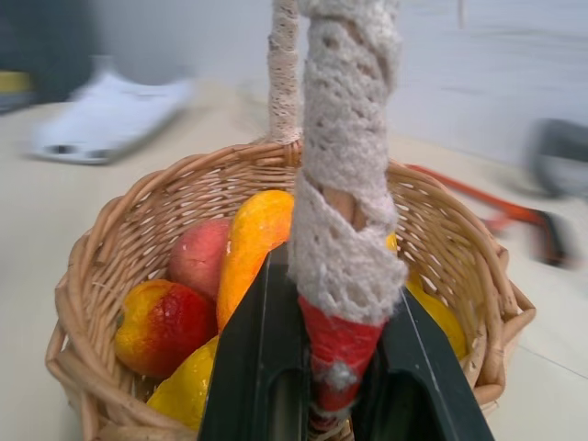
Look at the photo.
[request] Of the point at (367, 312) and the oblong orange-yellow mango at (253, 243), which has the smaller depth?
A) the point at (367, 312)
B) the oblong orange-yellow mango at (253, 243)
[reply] A
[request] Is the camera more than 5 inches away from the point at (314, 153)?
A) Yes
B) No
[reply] B
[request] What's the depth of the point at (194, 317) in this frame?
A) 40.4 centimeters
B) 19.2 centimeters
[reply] B
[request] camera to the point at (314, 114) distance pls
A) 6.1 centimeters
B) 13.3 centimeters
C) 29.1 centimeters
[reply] A
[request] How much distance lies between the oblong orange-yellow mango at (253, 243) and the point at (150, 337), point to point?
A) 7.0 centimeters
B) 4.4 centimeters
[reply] A
